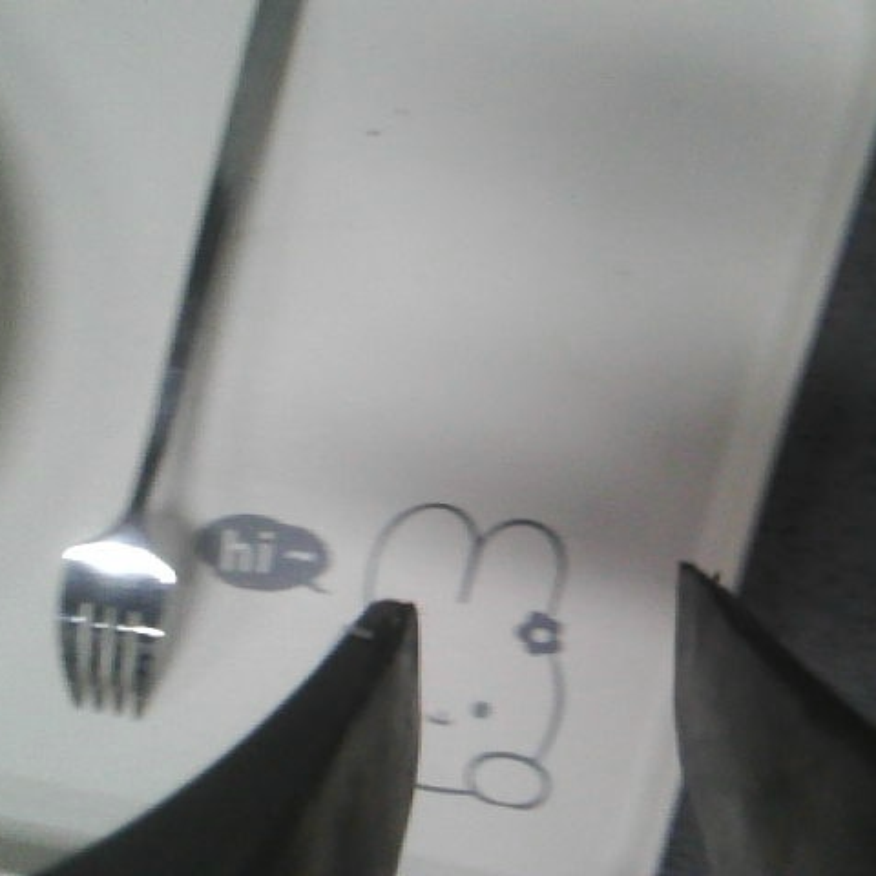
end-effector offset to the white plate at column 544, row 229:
0.2 cm to the left, 3.7 cm up and 12.1 cm forward
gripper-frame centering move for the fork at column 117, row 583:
9.7 cm to the left and 3.5 cm down
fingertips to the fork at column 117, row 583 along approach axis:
7.8 cm
